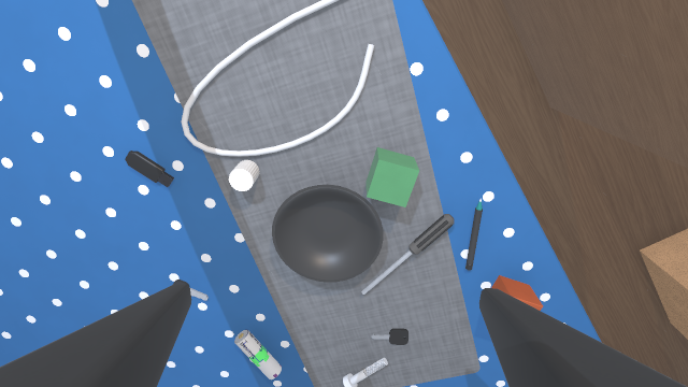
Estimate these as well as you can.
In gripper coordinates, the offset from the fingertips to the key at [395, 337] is 6.7 centimeters to the right, 26.2 centimeters down and 26.9 centimeters forward.
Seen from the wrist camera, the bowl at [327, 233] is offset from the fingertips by 1.3 centimeters to the left.
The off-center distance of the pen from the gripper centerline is 14.3 centimeters to the right.
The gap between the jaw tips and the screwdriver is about 29.5 centimeters.
